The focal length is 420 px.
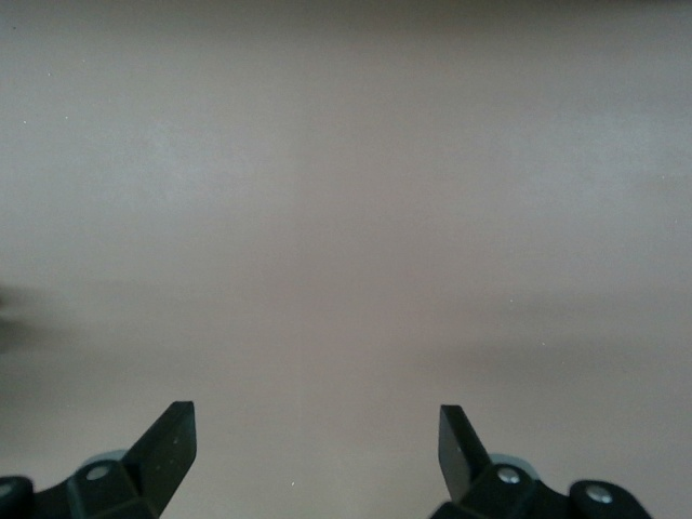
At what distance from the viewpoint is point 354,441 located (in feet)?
2.027

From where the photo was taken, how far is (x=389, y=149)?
56.8 centimetres

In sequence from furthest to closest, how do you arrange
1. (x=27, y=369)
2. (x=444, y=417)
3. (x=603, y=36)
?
(x=27, y=369), (x=603, y=36), (x=444, y=417)

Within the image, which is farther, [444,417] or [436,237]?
[436,237]

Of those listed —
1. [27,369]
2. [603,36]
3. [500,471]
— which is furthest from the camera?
[27,369]

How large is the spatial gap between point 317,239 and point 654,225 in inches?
18.23

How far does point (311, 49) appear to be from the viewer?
55.6cm

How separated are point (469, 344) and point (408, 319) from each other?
95mm

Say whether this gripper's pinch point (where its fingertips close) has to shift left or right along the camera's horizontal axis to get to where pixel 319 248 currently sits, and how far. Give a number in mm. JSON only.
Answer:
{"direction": "left", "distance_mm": 30}

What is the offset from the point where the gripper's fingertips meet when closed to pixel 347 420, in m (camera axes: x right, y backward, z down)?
(0.009, -0.450, 0.174)

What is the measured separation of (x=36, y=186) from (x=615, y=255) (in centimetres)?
81.9

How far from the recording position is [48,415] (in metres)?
0.628

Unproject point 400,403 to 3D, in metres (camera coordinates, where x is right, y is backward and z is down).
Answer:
(0.076, -0.608, 0.208)

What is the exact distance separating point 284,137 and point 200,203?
15.0 cm

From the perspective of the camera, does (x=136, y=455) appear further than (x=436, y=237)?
No

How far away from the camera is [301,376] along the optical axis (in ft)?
1.996

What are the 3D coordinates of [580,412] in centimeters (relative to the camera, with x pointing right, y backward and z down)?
(33.5, -60.0, 21.9)

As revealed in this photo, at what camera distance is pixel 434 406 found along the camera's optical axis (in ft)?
1.991

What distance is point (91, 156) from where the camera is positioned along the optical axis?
22.89 inches

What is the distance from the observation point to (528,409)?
1.977 ft

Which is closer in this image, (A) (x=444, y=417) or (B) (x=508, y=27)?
(A) (x=444, y=417)

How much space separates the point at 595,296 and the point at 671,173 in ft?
0.631

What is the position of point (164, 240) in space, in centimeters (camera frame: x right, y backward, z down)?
(-26.1, -59.2, -2.9)

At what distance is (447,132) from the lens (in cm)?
56.3

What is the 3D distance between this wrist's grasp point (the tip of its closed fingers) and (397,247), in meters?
0.433

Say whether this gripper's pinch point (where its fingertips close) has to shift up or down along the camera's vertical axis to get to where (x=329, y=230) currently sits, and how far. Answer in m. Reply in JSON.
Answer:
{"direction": "up", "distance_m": 0.102}

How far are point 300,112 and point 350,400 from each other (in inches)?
16.25
